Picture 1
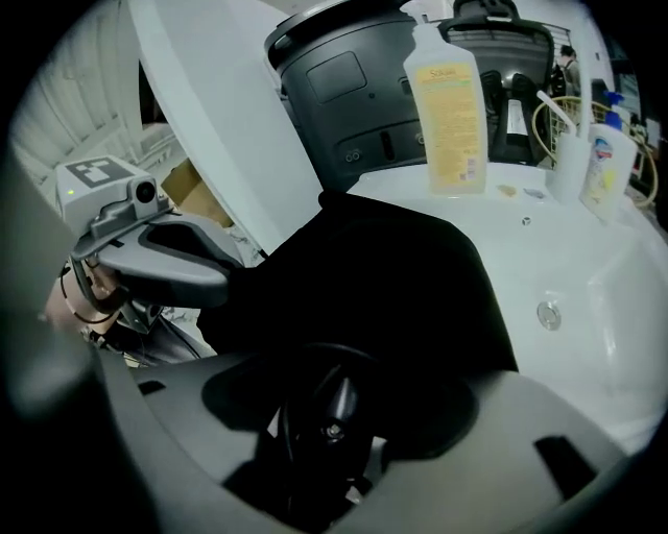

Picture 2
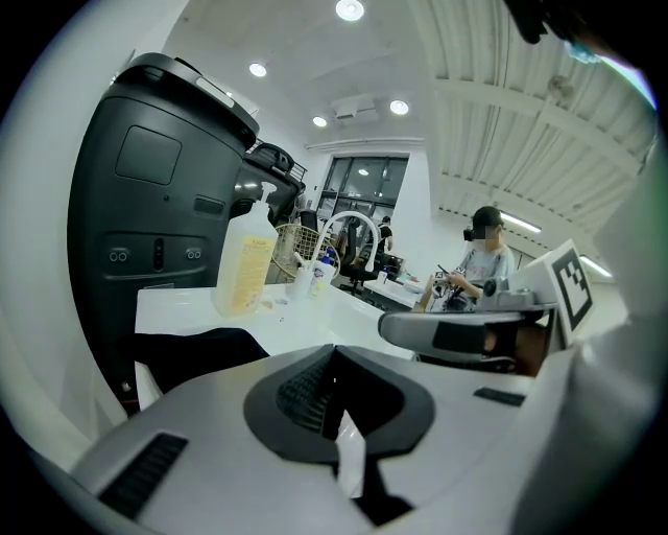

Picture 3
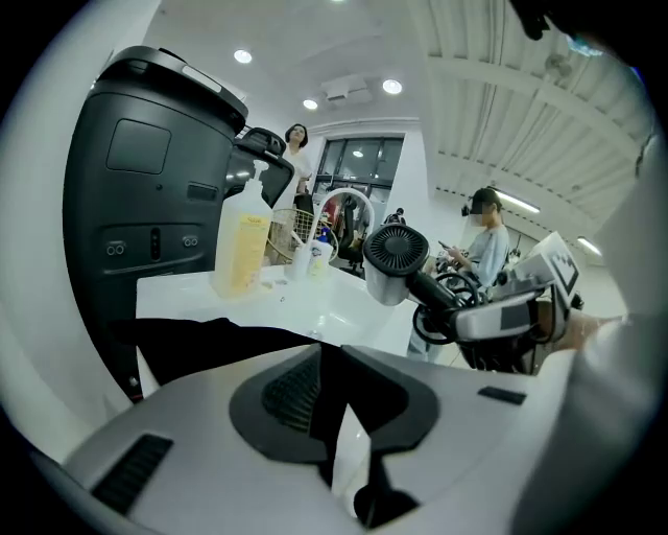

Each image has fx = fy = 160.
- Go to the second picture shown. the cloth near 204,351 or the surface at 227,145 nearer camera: The cloth near 204,351.
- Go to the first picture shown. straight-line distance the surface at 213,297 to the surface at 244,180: 377 mm.
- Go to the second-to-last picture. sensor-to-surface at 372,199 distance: 5070 mm.
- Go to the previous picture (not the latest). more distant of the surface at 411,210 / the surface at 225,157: The surface at 411,210.
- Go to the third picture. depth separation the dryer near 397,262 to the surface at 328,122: 4484 mm.
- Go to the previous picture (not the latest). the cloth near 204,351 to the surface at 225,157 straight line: 562 mm.
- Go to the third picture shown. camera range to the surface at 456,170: 2422 mm.
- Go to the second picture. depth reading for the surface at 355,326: 615 mm.
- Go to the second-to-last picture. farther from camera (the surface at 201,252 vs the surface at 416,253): The surface at 416,253.
